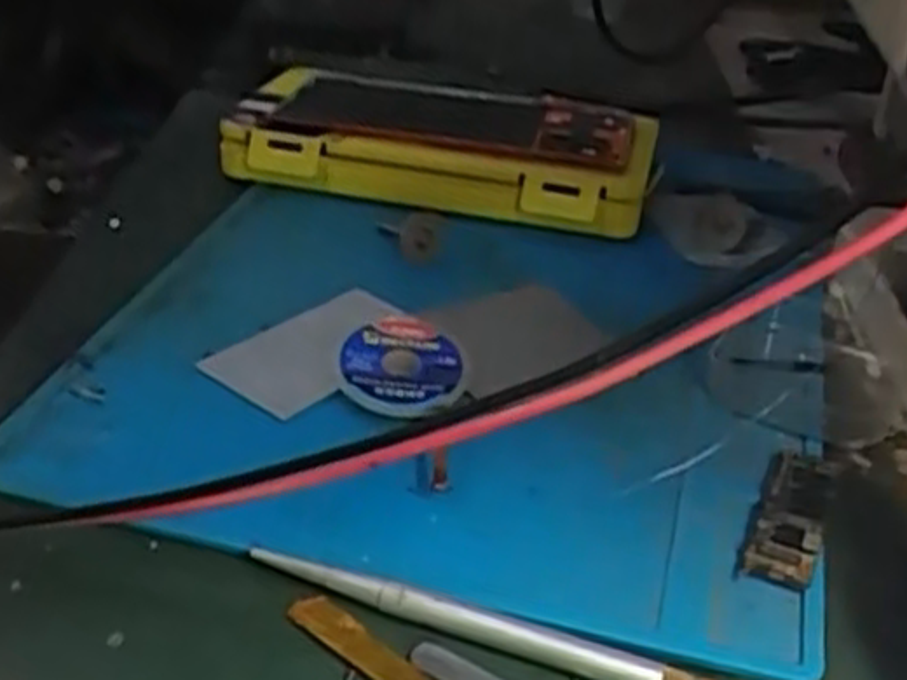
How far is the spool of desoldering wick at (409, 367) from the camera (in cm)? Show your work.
Opposite edges: (337, 367), (465, 367)
Physical size ≈ 4.3 cm
Size in the image = 465 − 337 = 128 px
Focal length ≈ 1180 px
Depth = focal length × physical size ÷ size in the image = 1180 × 4.3 ÷ 128 = 39.6 cm
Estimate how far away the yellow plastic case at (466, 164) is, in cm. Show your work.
Opposite edges: (222, 118), (654, 184)
Physical size ≈ 20.4 cm
Size in the image = √((654 − 222)² + (184 − 118)²) = 437 px
Depth = focal length × physical size ÷ size in the image = 1180 × 20.4 ÷ 437 = 55.1 cm
